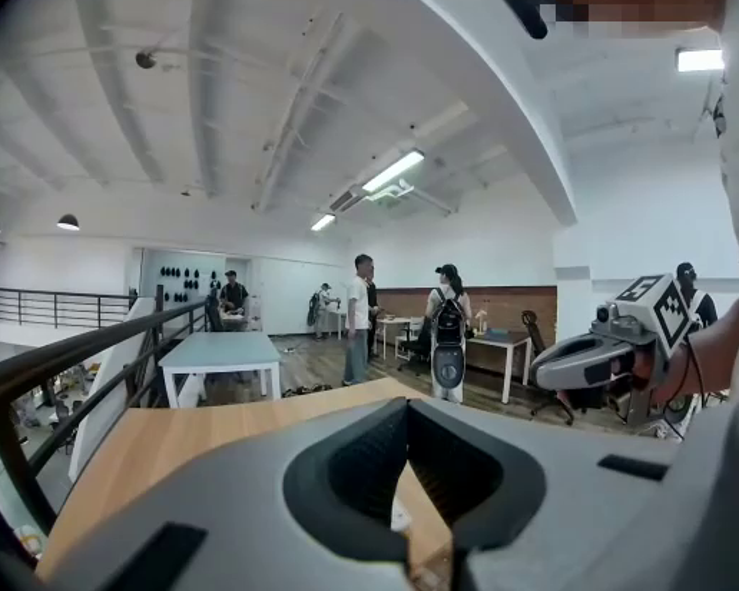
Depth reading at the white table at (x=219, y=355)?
1.42 metres

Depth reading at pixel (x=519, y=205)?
2.54 metres

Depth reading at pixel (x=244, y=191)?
4.62 metres

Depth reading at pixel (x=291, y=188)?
4.35 metres

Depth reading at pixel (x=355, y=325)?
2.54 metres

